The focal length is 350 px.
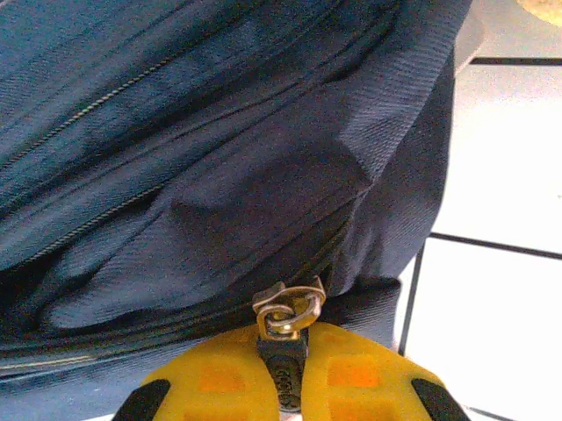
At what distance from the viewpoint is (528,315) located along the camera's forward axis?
0.628 ft

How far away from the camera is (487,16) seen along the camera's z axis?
18.5cm

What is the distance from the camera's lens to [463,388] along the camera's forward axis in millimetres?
206

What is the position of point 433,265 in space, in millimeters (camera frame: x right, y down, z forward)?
(91, 31, 206)

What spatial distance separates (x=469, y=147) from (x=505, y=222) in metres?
0.046

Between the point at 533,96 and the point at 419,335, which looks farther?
the point at 419,335

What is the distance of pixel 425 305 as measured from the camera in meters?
0.210

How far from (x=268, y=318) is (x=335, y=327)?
20 millimetres

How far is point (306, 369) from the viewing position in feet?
0.216

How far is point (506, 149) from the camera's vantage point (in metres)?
0.188

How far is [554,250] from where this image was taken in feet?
0.606

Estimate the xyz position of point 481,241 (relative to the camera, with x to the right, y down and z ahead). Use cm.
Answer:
(11.5, 1.6, 19.6)

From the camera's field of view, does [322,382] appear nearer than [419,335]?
Yes

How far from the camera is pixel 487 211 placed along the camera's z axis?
19.4 cm

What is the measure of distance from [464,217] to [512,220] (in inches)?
0.93

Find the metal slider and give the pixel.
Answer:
[289, 309]

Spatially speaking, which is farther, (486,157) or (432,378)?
(486,157)

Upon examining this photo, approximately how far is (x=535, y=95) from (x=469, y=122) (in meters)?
0.033
